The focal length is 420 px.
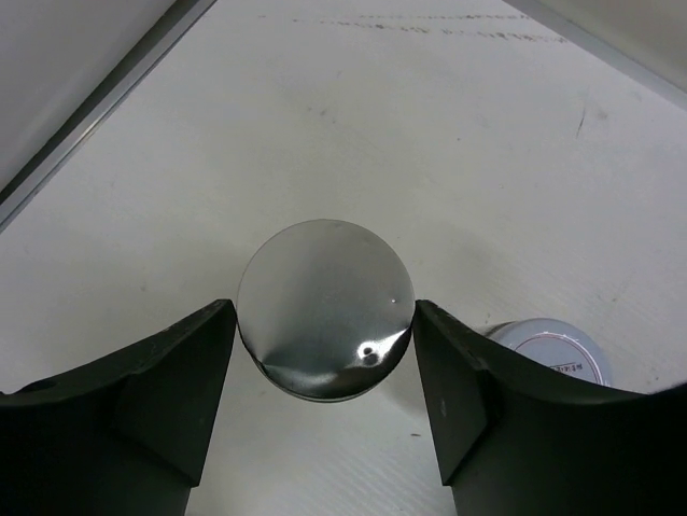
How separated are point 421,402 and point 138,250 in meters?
0.215

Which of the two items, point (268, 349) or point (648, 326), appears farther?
point (648, 326)

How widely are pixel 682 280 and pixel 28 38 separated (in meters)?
0.492

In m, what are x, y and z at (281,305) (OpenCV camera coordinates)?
(-0.019, 0.015, 0.128)

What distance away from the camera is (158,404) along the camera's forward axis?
3.44 inches

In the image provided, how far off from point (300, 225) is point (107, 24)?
312 millimetres

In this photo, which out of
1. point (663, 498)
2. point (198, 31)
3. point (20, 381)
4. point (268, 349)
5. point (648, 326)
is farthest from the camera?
point (198, 31)

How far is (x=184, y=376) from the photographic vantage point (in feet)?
0.334

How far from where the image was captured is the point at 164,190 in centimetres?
29.2

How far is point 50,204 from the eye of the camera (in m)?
0.284

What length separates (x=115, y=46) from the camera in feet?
1.087

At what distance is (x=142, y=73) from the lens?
0.315m

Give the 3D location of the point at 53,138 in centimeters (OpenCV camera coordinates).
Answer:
(-22.1, -9.1, 31.3)

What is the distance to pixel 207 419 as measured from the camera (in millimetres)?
119

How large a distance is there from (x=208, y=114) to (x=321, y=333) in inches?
9.51

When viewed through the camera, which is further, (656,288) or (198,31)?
(198,31)

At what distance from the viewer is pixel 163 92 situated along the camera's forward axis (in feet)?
1.016

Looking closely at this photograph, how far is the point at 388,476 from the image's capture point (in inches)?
10.25

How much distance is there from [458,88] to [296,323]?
273 mm

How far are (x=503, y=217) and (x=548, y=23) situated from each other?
185mm

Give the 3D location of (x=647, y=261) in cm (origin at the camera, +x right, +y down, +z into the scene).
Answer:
(22.1, 0.2, 30.6)

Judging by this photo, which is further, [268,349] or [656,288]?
[656,288]

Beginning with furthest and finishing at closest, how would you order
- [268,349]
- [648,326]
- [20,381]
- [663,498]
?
1. [648,326]
2. [20,381]
3. [268,349]
4. [663,498]
